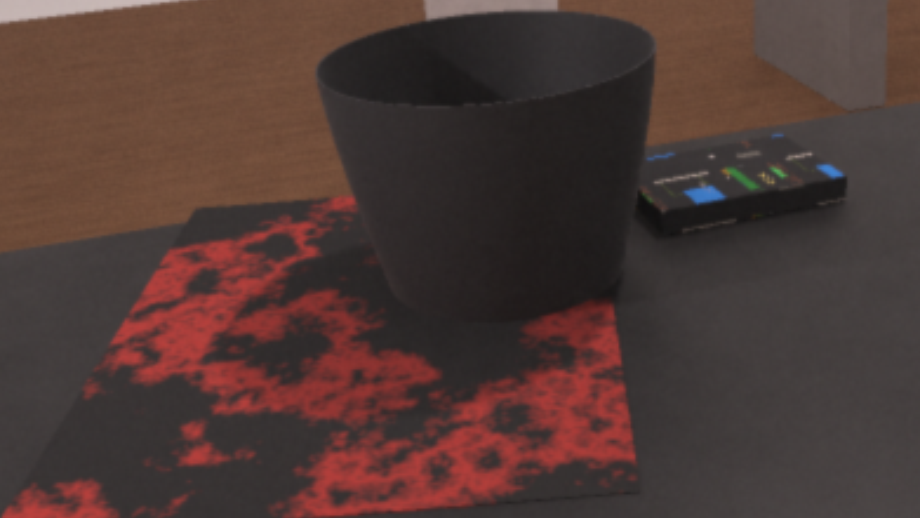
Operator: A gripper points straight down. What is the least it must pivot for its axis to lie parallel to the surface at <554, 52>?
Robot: about 8 degrees
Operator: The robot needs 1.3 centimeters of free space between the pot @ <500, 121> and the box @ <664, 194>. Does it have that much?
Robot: yes
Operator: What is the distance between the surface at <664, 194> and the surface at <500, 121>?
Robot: about 21.1 centimeters
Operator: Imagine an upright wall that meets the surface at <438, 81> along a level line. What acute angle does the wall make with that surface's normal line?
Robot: about 81 degrees
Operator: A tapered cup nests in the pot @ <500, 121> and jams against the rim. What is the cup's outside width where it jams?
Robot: about 19.3 centimeters
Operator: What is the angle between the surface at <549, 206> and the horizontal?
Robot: about 79 degrees
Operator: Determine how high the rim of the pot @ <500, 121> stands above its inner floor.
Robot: about 13.2 centimeters
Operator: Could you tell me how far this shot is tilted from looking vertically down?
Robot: about 66 degrees
